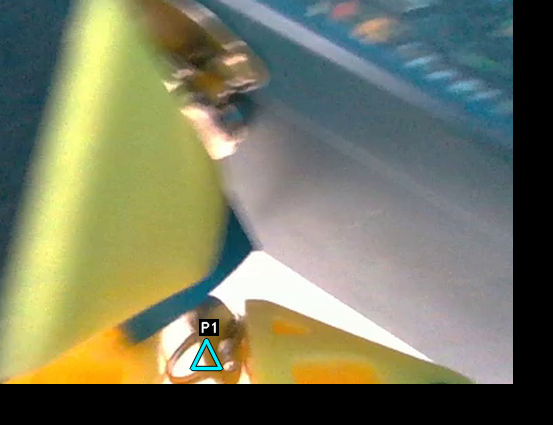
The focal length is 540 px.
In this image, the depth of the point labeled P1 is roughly 3.5 inches.
